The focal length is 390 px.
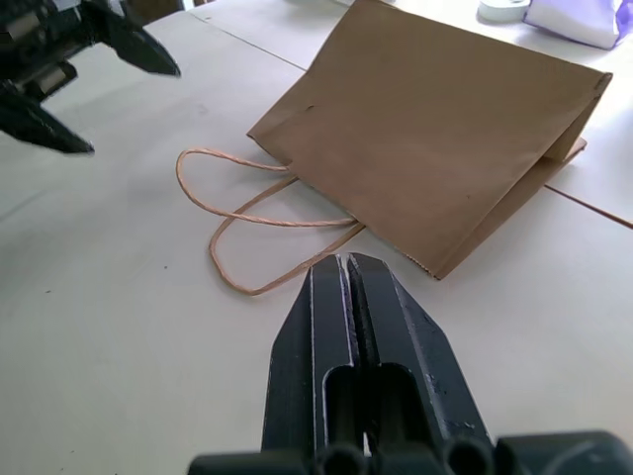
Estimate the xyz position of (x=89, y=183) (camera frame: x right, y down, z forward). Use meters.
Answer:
(-0.191, -0.047, 0.332)

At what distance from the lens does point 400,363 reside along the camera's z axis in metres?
0.061

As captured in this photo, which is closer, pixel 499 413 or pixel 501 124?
pixel 499 413

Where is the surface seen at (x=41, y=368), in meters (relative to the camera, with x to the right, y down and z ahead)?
(-0.153, 0.074, 0.218)

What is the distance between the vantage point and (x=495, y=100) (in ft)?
0.777

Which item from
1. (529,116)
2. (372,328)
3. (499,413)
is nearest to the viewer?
(372,328)

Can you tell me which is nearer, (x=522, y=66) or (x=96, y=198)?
(x=522, y=66)

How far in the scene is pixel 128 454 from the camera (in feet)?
0.595

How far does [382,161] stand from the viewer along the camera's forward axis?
0.861ft

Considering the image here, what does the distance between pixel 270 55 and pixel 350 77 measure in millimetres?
194

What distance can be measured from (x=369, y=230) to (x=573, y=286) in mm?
118

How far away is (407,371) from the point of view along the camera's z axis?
6.1 centimetres

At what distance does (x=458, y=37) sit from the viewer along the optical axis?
25.6 centimetres

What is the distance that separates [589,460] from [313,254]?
0.203 metres

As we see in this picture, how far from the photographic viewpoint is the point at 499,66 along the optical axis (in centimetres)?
23.9

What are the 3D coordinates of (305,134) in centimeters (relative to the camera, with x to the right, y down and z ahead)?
(-0.5, -8.1, 30.3)

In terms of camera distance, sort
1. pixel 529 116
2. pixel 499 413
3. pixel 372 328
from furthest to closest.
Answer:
1. pixel 529 116
2. pixel 499 413
3. pixel 372 328

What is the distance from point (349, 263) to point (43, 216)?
319 mm

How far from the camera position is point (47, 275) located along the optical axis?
26.6 centimetres

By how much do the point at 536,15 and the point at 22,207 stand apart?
51.5 centimetres

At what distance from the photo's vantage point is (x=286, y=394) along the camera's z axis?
6.1cm

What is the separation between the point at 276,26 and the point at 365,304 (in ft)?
1.735

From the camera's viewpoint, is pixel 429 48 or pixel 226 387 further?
pixel 429 48
